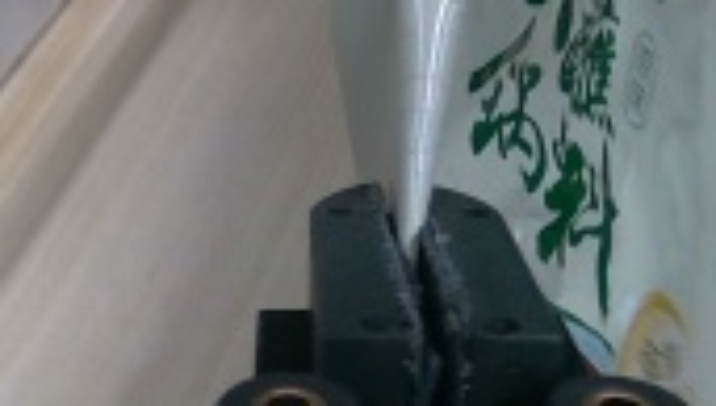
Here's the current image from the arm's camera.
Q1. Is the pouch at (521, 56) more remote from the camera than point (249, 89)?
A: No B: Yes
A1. A

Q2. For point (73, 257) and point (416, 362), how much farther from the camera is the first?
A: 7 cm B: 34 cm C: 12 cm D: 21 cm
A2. C

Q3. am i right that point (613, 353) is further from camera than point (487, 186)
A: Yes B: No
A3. A

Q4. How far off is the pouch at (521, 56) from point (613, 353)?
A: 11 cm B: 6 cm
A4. B

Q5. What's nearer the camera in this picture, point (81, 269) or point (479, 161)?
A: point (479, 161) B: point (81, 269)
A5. A

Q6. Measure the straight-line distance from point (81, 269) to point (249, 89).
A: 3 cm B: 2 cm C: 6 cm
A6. C

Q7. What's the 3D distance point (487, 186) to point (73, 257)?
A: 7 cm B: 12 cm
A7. B

